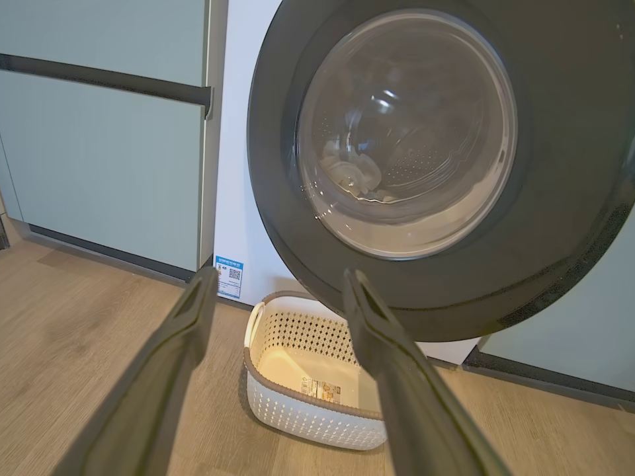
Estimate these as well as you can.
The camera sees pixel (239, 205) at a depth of 655 millimetres.
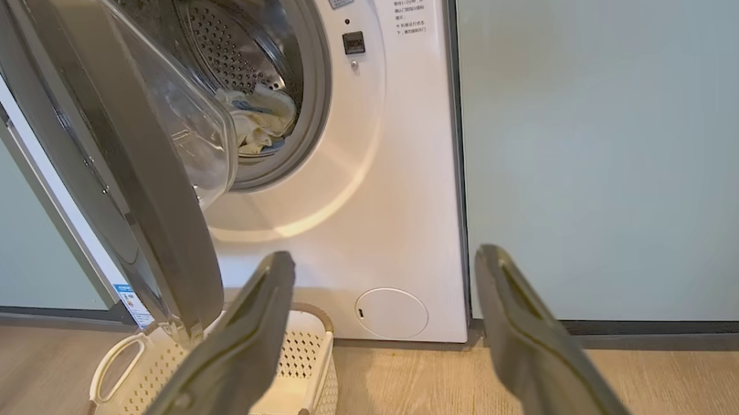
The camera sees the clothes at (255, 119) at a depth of 590 millimetres.
